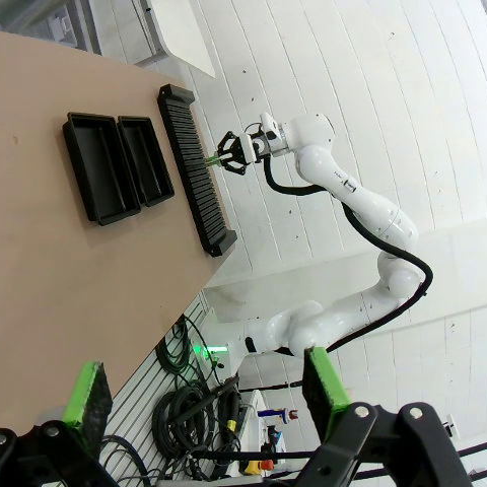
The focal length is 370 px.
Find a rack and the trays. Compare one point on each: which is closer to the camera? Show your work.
Rack: at (194, 167), depth: about 98.7 cm
Trays: at (116, 163), depth: about 65.1 cm
Depths: 65.1 < 98.7
Answer: trays
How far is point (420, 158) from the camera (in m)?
1.879
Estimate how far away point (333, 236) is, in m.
2.074
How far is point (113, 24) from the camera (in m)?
2.186
